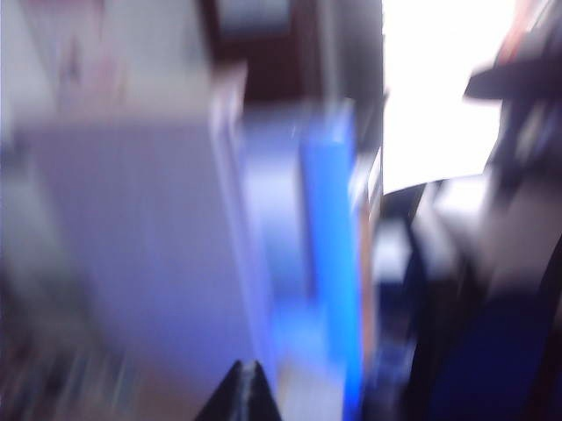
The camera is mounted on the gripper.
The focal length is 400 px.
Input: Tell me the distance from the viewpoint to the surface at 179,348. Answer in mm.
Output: 523 mm.
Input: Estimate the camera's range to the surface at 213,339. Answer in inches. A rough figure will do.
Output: 20 in.
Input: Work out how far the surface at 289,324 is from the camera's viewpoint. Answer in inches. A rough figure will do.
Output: 25 in.
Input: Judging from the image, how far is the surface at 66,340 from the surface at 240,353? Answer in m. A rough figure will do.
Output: 0.43 m.
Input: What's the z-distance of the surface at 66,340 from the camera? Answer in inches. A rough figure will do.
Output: 29 in.
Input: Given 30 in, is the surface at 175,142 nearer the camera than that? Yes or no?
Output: Yes.
